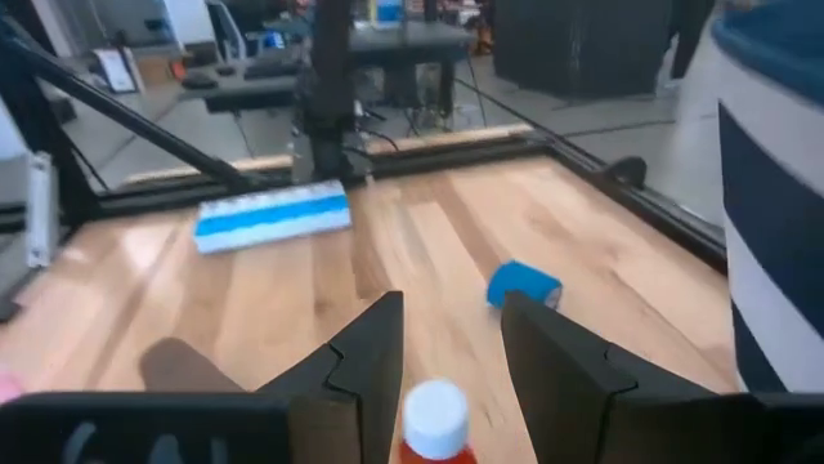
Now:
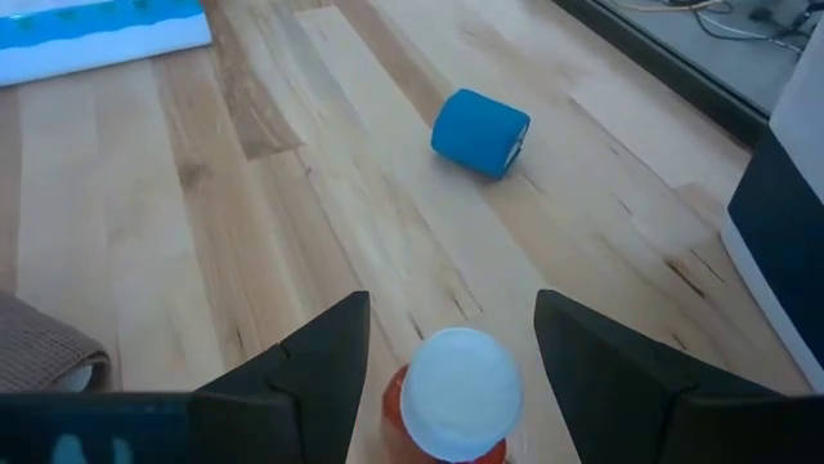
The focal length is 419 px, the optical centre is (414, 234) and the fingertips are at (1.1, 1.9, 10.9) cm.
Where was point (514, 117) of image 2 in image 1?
[546, 282]
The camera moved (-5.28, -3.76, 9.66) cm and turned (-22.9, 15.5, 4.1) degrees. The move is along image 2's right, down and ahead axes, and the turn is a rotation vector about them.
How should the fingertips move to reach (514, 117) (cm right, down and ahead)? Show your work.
Match in image 1: (546, 282)
Lens distortion: small
Corrected for the turn = (546, 282) rotated by (22.9, -15.5, -4.1) degrees = (427, 106)
Parallax in x = 427 - 514 = -87 px
Pixels from centre = 427 - 414 = 13 px
Depth = (focal length * move right - pixels from centre * move ahead) / parallax = (419 * (-5.28) - 13 * 9.66) / (-87) = (-2212.32 - 125.58) / (-87) = -2337.9 / (-87) = 26.9 cm
Right of the camera = (x - centre x) * depth / focal length = (514 - 414) * 26.9 / 419 = 6.4 cm
Down from the camera = (y - centre y) * depth / focal length = (117 - 234) * 26.9 / 419 = -7.5 cm
Offset = (right, down, depth) - fingertips = (6.4, -7.5, 26.9) - (1.1, 1.9, 10.9) = (5.3, -9.4, 16.0) cm
Between the fingers? no
